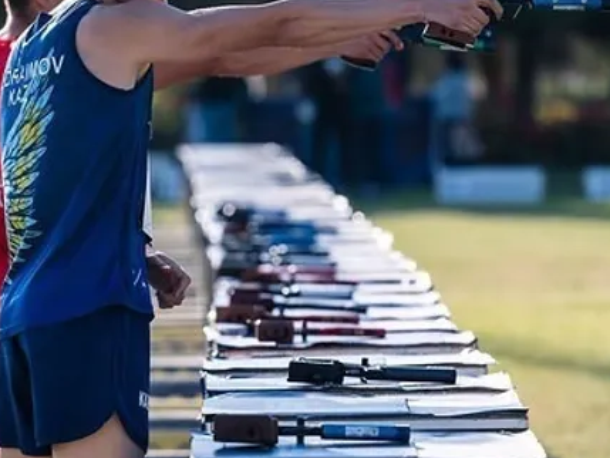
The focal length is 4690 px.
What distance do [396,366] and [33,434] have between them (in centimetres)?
165

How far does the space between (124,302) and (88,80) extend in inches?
20.7

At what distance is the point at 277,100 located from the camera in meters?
72.6

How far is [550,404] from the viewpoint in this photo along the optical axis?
25724mm

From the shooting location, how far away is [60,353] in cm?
1092

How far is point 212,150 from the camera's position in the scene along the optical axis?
40.4 meters

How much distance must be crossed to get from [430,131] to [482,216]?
15.5 metres

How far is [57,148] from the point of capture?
433 inches

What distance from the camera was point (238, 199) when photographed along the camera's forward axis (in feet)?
87.5

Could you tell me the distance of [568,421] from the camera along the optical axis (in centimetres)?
2446

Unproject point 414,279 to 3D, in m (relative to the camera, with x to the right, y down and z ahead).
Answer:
(0.40, 0.19, 17.29)

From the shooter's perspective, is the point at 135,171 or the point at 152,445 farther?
the point at 152,445

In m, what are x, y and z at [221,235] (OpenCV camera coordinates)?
(-0.39, 0.03, 22.07)

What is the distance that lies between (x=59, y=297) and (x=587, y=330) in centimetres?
2236

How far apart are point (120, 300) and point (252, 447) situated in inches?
21.3

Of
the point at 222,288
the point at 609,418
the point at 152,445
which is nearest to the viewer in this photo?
the point at 222,288

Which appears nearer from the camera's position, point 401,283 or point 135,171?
point 135,171

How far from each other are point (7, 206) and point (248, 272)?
6319mm

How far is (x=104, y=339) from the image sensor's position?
1096 cm

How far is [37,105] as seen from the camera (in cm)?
1114

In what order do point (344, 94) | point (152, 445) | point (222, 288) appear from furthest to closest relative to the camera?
point (344, 94)
point (152, 445)
point (222, 288)

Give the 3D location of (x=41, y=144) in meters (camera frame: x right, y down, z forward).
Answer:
(-0.62, -0.20, 11.09)

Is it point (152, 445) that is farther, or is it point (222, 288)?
point (152, 445)
